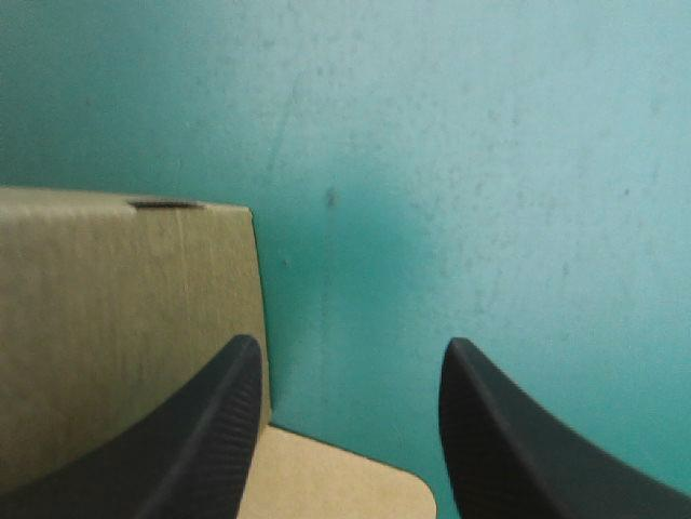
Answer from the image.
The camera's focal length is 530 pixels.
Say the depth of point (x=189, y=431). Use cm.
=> around 7.9 cm
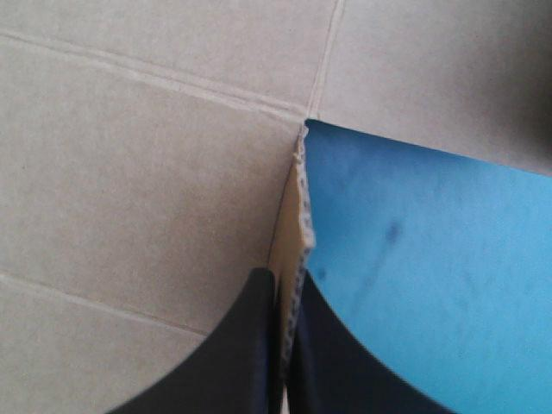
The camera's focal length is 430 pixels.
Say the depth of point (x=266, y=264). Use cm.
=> around 19.7 cm
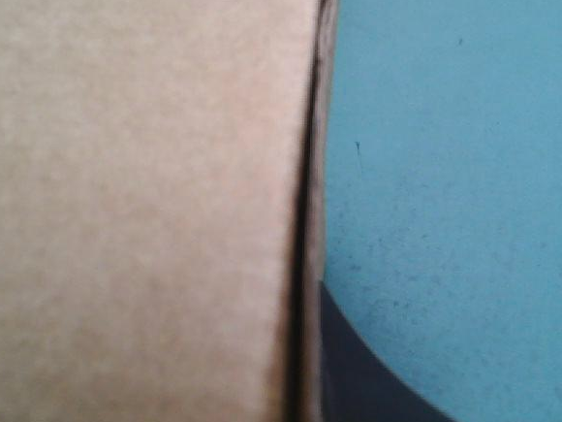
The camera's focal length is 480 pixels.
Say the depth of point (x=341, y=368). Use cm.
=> around 8.1 cm
